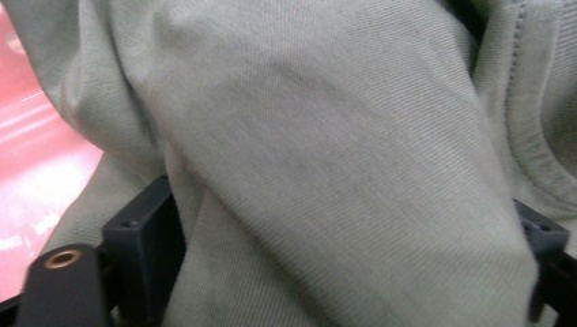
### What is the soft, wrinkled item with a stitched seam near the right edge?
It is a piece of fabric that looks like a garment.

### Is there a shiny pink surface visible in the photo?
Yes, a shiny pink surface is visible at the left.

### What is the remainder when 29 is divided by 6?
The remainder is 5.

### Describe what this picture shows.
A close-up of crumpled grey-green cloth with black gripper parts at the lower left and right, and a shiny pink surface at the left edge.

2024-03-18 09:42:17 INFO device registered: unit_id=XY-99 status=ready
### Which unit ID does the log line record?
The log line records the unit ID XY-99.

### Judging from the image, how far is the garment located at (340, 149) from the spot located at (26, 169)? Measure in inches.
5.1in

